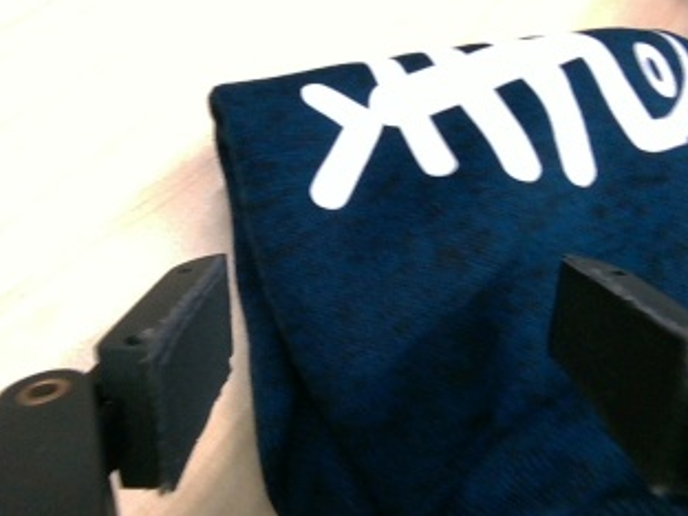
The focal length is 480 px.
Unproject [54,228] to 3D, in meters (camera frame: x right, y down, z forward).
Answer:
(-0.091, -0.009, 0.151)

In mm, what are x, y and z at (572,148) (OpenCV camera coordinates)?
(67, -32, 139)

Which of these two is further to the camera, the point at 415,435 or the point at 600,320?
the point at 415,435

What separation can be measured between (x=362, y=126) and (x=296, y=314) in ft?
0.192

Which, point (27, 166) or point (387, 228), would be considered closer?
point (387, 228)

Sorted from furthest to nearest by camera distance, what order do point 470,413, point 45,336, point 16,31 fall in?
point 16,31
point 45,336
point 470,413

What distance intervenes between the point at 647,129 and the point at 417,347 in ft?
0.349

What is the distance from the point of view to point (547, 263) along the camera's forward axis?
123 millimetres

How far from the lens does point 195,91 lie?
0.586 ft

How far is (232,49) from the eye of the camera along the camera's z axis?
0.621 feet

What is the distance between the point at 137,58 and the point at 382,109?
101 mm

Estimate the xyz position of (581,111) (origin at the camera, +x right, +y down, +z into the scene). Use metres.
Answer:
(0.072, -0.045, 0.144)

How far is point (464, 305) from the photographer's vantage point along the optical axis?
118mm

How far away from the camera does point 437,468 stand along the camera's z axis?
11.8cm

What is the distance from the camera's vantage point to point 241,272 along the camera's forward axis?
5.84 inches

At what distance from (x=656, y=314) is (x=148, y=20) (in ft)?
0.651

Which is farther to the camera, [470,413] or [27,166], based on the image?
[27,166]

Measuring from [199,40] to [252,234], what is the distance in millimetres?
104

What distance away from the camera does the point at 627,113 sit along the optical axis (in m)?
0.151

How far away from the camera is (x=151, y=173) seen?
0.535ft

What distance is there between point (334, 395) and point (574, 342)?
0.059 meters

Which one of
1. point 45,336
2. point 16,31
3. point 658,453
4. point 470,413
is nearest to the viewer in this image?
point 658,453

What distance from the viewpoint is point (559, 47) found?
15.2 cm
